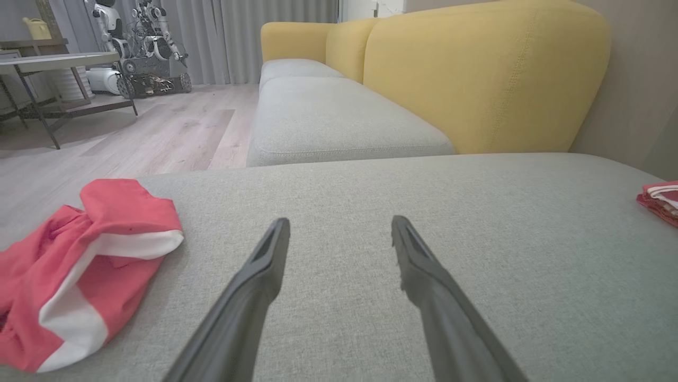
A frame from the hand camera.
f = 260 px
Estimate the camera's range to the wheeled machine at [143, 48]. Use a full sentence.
The distance from the camera to the wheeled machine at [143, 48] is 2.58 meters.
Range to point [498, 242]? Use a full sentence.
The estimated depth of point [498, 242] from the camera is 0.28 meters.
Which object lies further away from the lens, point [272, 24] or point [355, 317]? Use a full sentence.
Between point [272, 24] and point [355, 317], the more distant from the lens is point [272, 24].
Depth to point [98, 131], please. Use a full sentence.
The distance between the lens and point [98, 131] is 1.67 meters.
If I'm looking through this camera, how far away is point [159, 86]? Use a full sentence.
From the viewpoint of this photo, point [159, 86] is 2.62 meters away.
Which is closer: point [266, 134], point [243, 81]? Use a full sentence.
Between point [266, 134] and point [243, 81], the one that comes first in depth is point [266, 134].
